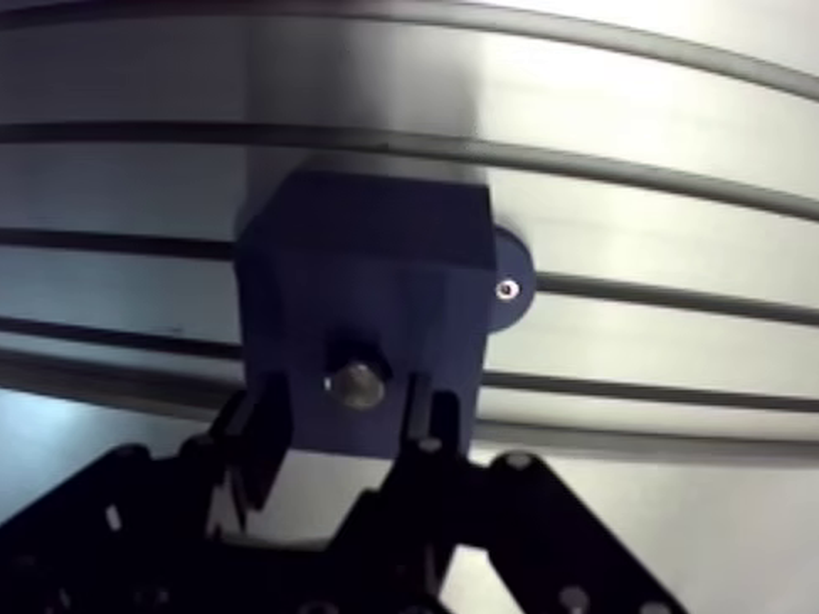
As far as I can tell, the shiny bolt at <357, 387> is 17.4 centimeters from the camera.
Width-wise, the shiny bolt at <357, 387> comes in at 1.4 centimeters.
